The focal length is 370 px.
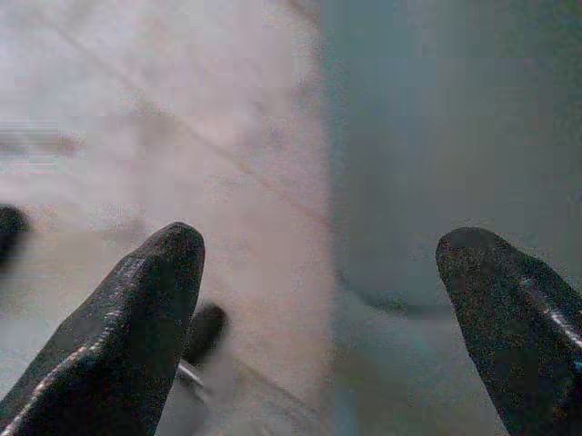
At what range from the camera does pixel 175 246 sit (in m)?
0.085

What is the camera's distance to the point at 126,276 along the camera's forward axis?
6.9cm

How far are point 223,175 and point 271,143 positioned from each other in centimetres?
11.5

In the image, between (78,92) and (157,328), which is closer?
(157,328)

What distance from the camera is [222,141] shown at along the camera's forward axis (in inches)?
27.67

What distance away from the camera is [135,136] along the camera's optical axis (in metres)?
0.664

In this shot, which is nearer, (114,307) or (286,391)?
(114,307)

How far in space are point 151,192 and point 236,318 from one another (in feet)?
0.911

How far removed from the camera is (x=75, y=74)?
64.7 centimetres

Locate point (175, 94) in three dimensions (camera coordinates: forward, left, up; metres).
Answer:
(0.686, 0.222, 0.226)

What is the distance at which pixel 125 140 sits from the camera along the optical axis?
66.0 centimetres

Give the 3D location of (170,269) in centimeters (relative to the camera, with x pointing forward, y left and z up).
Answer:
(7.8, 2.6, -1.1)

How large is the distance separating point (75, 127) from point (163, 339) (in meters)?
0.694

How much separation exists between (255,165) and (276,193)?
66 mm

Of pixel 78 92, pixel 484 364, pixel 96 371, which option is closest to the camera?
pixel 96 371

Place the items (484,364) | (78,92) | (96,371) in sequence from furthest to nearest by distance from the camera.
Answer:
(78,92), (484,364), (96,371)

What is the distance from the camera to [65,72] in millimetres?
644

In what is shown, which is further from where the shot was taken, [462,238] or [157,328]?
[462,238]

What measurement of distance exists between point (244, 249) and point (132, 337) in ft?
2.116

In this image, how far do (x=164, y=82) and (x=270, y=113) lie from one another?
20.4 cm

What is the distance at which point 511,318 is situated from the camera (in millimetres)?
71

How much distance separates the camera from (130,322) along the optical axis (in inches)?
2.45

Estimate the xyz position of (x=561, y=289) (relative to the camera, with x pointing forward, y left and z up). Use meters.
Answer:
(0.067, -0.048, -0.013)
